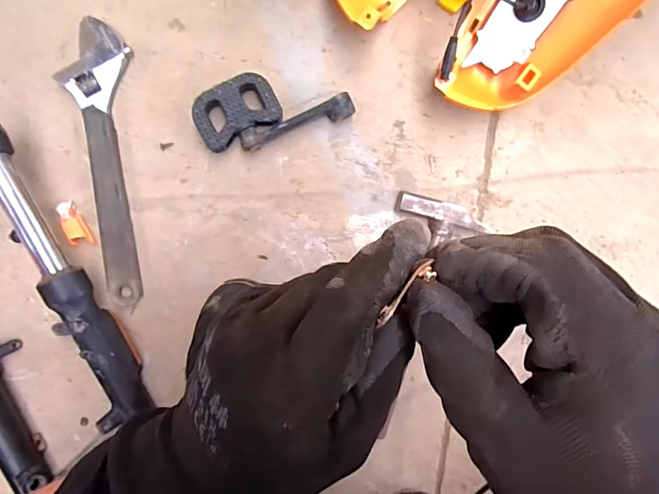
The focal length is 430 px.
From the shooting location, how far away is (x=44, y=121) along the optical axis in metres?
0.458

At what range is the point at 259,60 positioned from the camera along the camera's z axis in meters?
0.468

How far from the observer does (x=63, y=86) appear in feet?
1.460

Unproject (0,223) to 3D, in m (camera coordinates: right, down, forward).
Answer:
(-0.353, -0.026, 0.465)

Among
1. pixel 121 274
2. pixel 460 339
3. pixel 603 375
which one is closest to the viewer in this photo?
pixel 603 375

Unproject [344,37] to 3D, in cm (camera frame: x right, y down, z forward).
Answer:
(1.7, -23.0, 47.5)

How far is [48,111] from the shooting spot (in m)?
0.458

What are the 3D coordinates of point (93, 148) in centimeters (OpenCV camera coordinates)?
(-24.8, -10.3, 45.5)

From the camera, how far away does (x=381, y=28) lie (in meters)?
0.474

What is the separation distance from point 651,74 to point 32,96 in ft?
2.274

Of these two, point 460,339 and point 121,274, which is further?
point 121,274

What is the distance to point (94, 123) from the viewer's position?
0.454m

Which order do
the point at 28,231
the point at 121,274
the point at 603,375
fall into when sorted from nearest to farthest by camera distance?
1. the point at 603,375
2. the point at 28,231
3. the point at 121,274

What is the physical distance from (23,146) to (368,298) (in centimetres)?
47.1

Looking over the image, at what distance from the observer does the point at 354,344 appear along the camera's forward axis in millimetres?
152

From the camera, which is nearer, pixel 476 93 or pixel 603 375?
pixel 603 375

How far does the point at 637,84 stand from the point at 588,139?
0.086 metres

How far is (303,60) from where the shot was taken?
473 mm

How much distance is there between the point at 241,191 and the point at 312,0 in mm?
219

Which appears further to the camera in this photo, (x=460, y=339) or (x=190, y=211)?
(x=190, y=211)

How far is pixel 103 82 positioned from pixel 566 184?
20.63 inches

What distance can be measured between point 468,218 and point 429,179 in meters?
0.063

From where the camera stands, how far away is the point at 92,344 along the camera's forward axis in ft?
1.427
